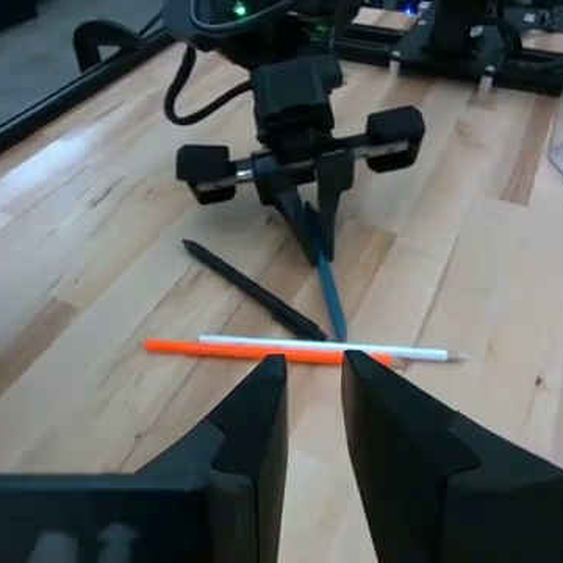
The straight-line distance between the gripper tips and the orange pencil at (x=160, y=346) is 0.243 meters.
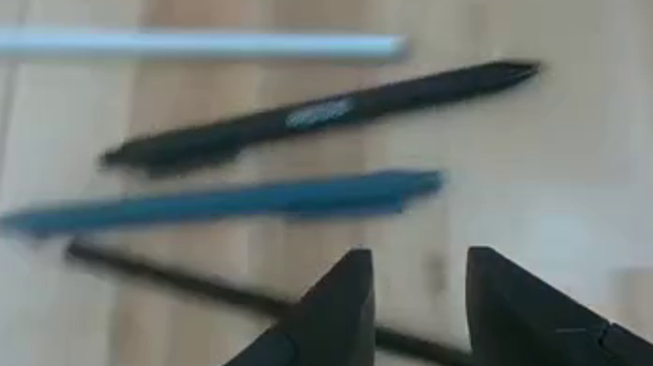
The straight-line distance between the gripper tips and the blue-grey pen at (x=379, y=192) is 0.081 meters.
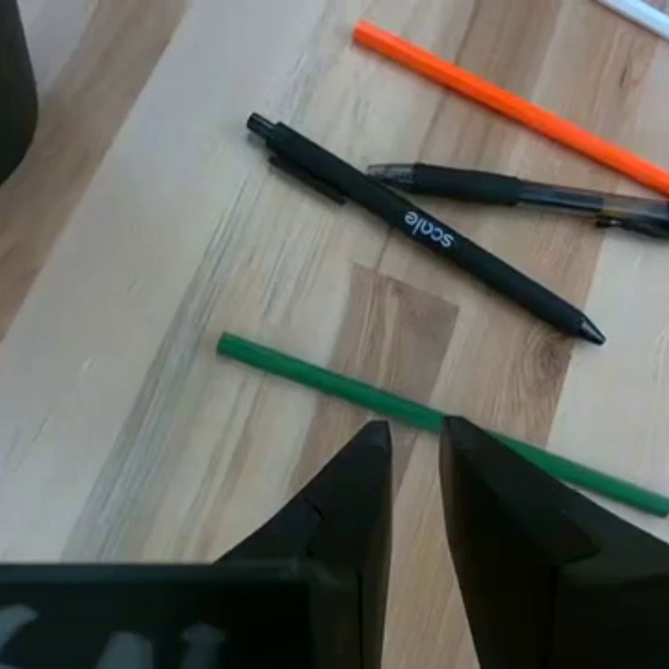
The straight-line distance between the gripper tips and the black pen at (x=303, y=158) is 0.131 meters.
